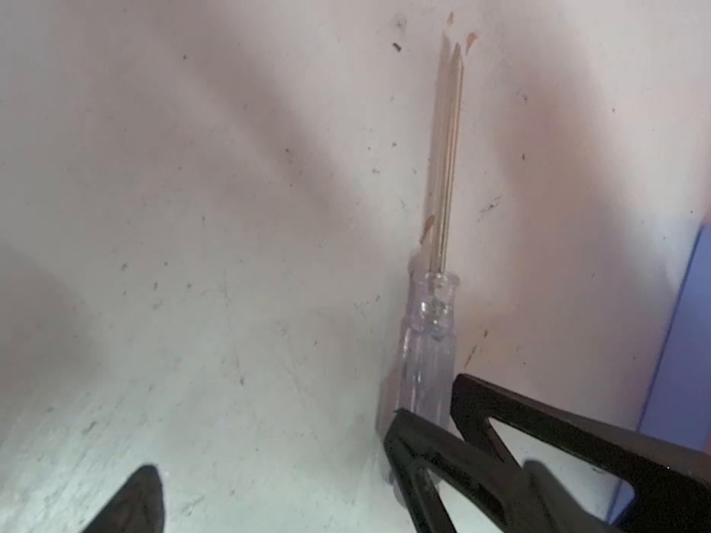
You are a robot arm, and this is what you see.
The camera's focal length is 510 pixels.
Prompt: From the camera, how far is point <418, 131>?
A. 167 millimeters
B. 348 millimeters
Response: A.

Prompt: which is nearer, point <217, 297> or point <357, 355>
A. point <357, 355>
B. point <217, 297>
Response: B.

Prompt: What is the depth value of point <554, 37>?
A. 382 millimeters
B. 210 millimeters
C. 695 millimeters
D. 115 millimeters
Response: B.

Prompt: Can you tell if point <147, 430> is closer to the camera than point <377, 269>?
A. No
B. Yes
Response: B.

Prompt: So how far away from us is point <127, 350> in this picture?
A. 225 millimeters
B. 118 millimeters
Response: B.

Prompt: how far is point <147, 430> from point <418, 131> in real life
A. 73 millimeters
B. 30 millimeters
C. 114 millimeters
D. 47 millimeters
Response: C.

